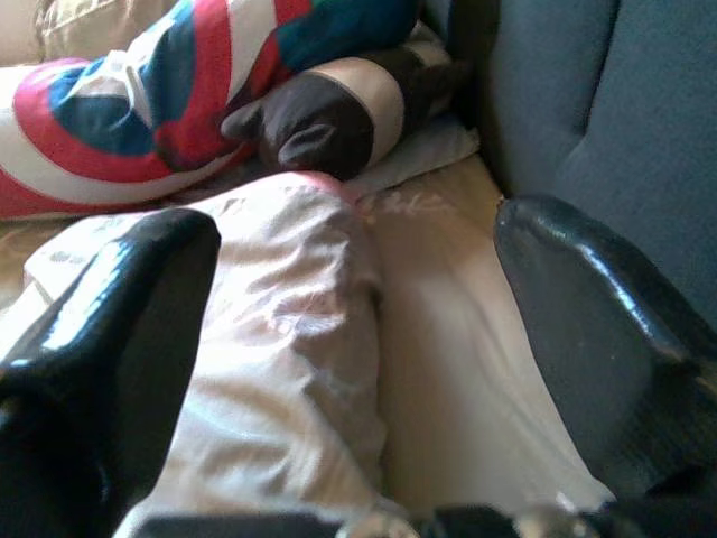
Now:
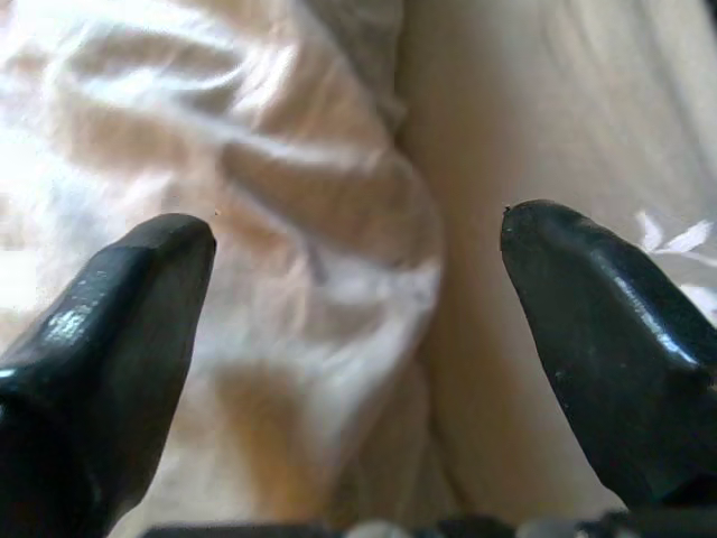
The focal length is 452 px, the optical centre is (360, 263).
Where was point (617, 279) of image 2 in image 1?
on the gripper
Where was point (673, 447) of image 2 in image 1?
on the gripper
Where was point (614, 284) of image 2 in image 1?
on the gripper
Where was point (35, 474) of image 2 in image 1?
on the gripper
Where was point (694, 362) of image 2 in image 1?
on the gripper
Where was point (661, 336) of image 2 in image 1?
on the gripper
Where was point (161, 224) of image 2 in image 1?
on the gripper
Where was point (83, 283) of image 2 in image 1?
on the gripper
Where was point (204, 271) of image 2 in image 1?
on the gripper
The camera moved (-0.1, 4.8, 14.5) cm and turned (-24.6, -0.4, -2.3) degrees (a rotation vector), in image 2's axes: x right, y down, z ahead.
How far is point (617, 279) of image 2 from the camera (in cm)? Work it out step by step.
In image 1: it moves with the camera, so can't triangulate
Depth by eye: about 6.5 cm
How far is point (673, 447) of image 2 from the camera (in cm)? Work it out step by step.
In image 1: it moves with the camera, so can't triangulate
Depth by eye: about 5.7 cm
